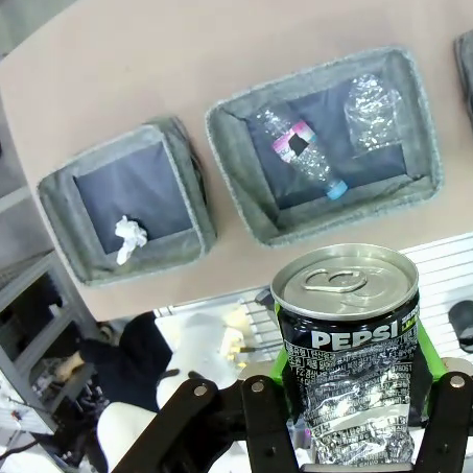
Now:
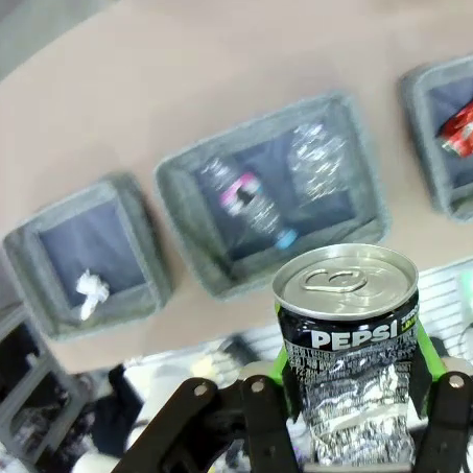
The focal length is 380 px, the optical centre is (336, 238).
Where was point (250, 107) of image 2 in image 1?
[306, 55]
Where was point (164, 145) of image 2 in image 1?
[215, 90]
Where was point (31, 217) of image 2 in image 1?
[70, 161]
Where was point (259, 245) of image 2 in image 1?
[308, 195]
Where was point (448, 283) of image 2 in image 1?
out of view
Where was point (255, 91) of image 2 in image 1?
[312, 40]
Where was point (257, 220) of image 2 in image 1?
[308, 170]
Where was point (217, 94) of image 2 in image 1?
[273, 41]
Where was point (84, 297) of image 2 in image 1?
[121, 241]
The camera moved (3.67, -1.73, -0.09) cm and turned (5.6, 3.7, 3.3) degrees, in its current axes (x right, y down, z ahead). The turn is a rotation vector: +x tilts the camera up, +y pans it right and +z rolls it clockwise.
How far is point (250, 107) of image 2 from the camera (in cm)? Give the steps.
Match in image 1: (306, 55)
Lens distortion: too large to triangulate
Depth ≈ 52.7 cm
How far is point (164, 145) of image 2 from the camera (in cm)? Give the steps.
Match in image 1: (215, 90)
Lens distortion: too large to triangulate
Depth ≈ 53.3 cm
